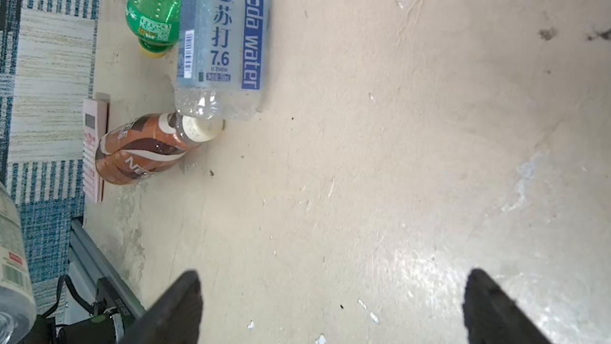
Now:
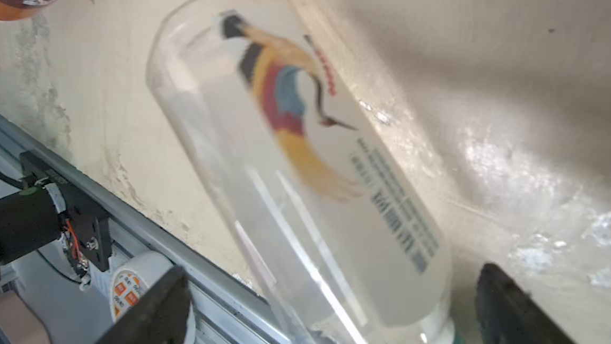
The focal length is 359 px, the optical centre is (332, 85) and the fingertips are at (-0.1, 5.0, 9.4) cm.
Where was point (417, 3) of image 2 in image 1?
[394, 234]
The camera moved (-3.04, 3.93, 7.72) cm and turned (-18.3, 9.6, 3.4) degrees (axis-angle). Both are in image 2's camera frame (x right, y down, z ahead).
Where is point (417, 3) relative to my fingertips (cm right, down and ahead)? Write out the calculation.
In image 1: (394, 234)
Lens distortion: small, but non-square pixels can throw off triangulation
Depth ≈ 13.9 cm
Right of the camera ≈ 3.3 cm
Down from the camera ≈ -3.0 cm
Offset = (right, down, depth) - fingertips = (3.3, -3.0, 13.9) - (-0.1, 5.0, 9.4) = (3.4, -8.0, 4.5) cm
Is that point where the fingertips would close? no
